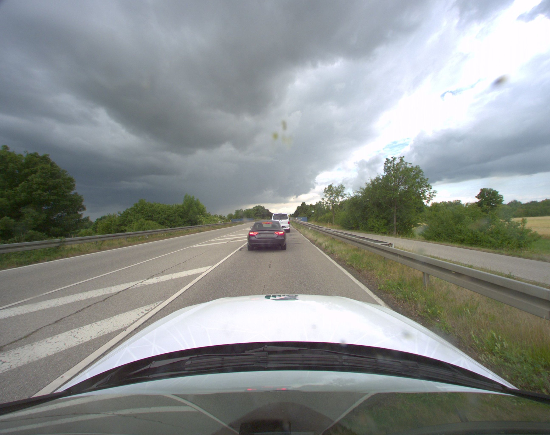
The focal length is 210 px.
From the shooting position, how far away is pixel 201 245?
1207 cm

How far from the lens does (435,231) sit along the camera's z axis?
1231 cm

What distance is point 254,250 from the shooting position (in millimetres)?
9499

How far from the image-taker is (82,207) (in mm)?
20558

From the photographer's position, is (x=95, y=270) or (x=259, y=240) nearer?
(x=95, y=270)

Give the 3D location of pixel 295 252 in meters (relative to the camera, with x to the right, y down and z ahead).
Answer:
(0.74, 1.58, 9.20)

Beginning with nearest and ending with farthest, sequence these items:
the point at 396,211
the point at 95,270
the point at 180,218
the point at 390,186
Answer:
the point at 95,270
the point at 390,186
the point at 396,211
the point at 180,218

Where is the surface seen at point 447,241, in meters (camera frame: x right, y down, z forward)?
(9.34, 1.40, 11.37)

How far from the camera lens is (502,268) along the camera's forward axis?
18.6ft

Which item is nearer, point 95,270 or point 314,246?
point 95,270

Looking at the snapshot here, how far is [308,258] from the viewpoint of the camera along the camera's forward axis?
752cm

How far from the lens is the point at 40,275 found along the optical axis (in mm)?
5829

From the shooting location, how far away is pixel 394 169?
15001 millimetres

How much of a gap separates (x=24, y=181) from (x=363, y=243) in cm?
2566

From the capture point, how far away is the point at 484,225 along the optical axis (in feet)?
32.4

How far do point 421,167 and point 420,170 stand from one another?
45 cm

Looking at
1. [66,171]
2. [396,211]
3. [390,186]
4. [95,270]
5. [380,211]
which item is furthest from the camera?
[66,171]

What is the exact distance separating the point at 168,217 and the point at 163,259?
72.2ft

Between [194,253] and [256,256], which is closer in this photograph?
[256,256]

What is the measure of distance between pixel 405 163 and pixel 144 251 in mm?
18753

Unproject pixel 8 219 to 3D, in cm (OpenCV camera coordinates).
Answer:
(-1922, 25, 1464)

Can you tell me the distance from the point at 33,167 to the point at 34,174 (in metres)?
0.64

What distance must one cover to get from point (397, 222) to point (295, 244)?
9.41 m
